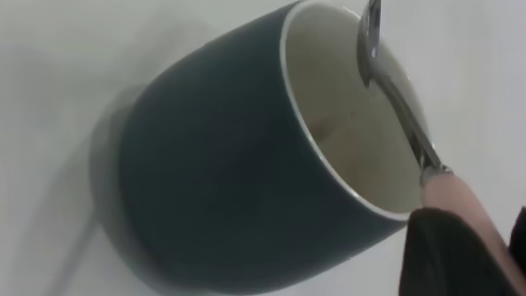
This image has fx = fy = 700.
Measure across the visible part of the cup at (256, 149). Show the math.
True size ~ 8.7 cm
Edge pixels: (213, 40), (307, 277)
Size in pixels = sqrt((307 - 213)**2 + (277 - 40)**2) = 255 px
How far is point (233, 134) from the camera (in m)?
0.22
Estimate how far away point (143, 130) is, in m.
0.24
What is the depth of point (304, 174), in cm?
20.6
